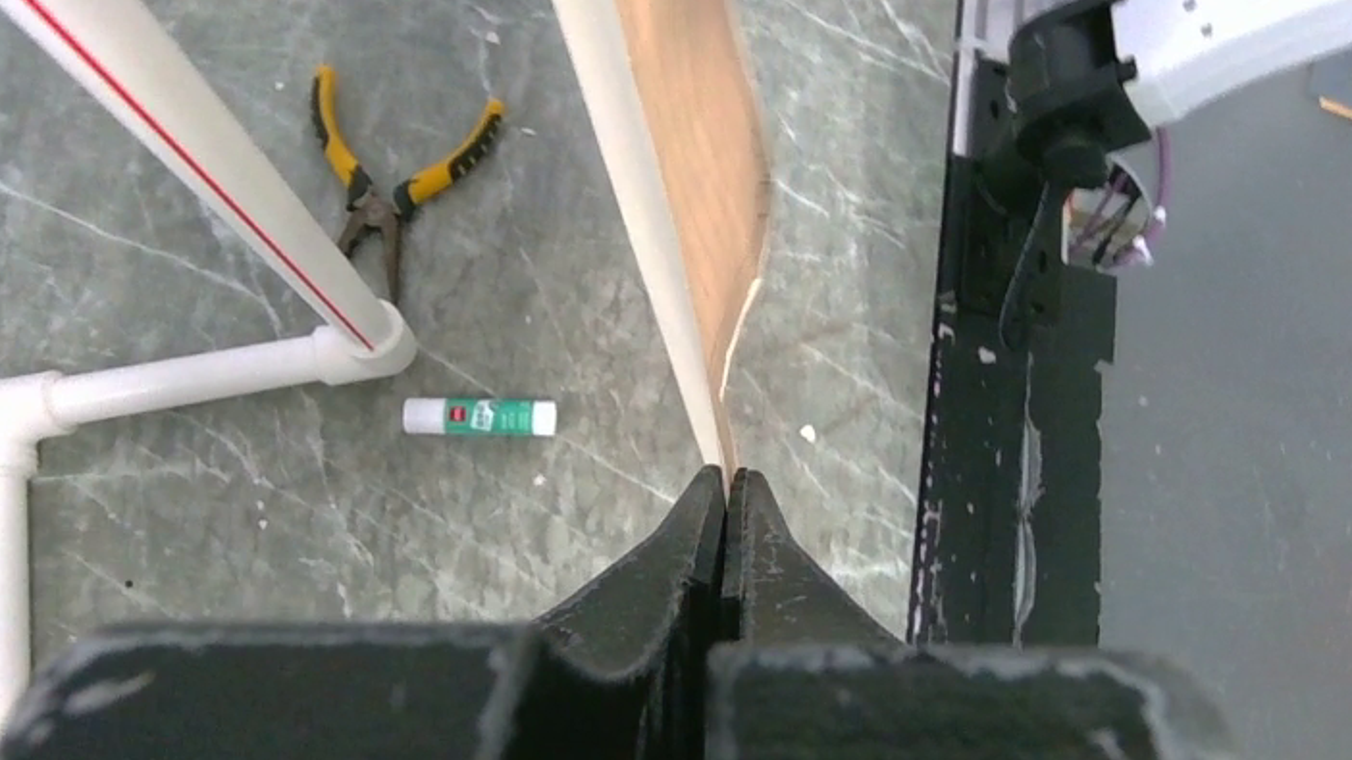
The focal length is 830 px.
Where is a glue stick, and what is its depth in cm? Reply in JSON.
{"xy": [432, 416], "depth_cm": 45.8}
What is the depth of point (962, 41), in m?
0.617
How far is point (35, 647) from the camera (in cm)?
40.9
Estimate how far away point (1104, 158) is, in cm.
46.6
